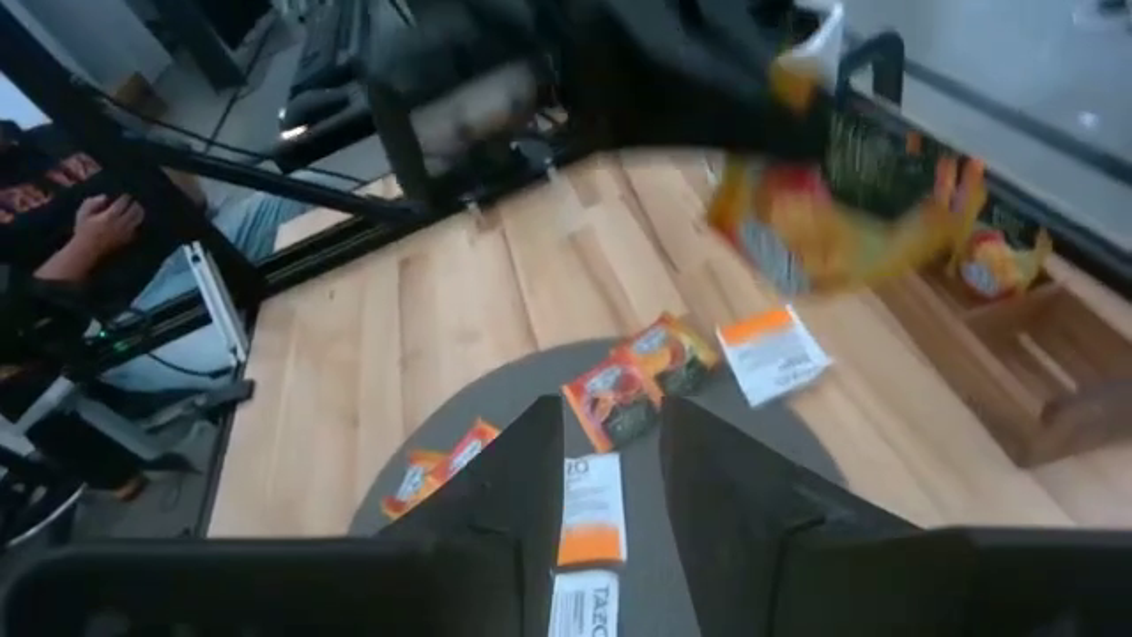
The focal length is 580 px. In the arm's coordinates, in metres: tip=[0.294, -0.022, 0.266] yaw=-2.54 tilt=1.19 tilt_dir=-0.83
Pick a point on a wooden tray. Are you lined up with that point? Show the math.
Wooden tray: pixel (1028, 354)
Going straight down, the gripper lands: below the picture
Offset right in the picture ≈ 0.214 m
Offset up in the picture ≈ 0.183 m
Picture right, in the arm's axes = (cos(yaw), sin(yaw)) = (cos(-2.54), sin(-2.54)) = (-0.824, -0.566)
Picture up, in the arm's axes = (-sin(yaw), cos(yaw)) = (0.566, -0.824)
Move = offset right × picture right + offset up × picture up = 0.214 × (-0.824, -0.566) + 0.183 × (0.566, -0.824) = (-0.073, -0.272) m
Goal = tip + move = (0.294, -0.022) + (-0.073, -0.272) = (0.221, -0.294) m
Distance to move = √((-0.073)² + (-0.272)²) = 0.282 m
Lined up (within 0.02 m)? 0.282 ≥ 0.02, so no
